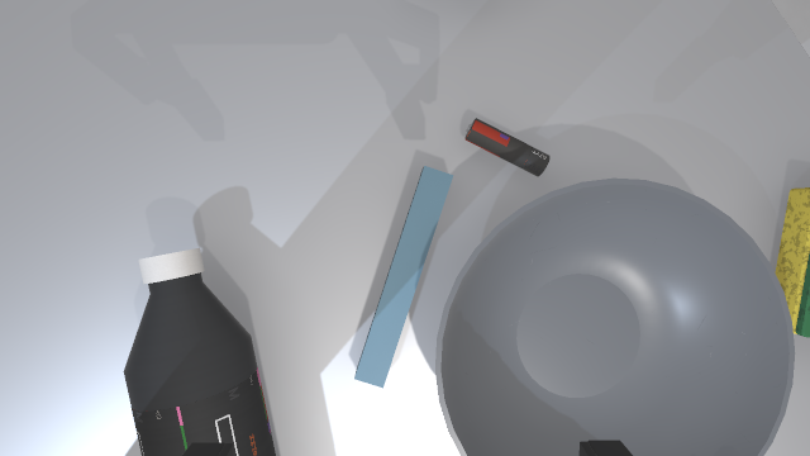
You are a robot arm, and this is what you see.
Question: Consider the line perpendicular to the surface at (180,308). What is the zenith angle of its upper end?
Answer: 36 degrees.

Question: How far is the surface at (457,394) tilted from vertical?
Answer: 31 degrees.

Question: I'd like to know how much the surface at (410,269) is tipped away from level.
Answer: 0 degrees.

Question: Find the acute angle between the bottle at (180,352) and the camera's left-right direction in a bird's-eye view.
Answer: 79 degrees.

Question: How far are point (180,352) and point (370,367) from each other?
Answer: 10.2 centimetres.

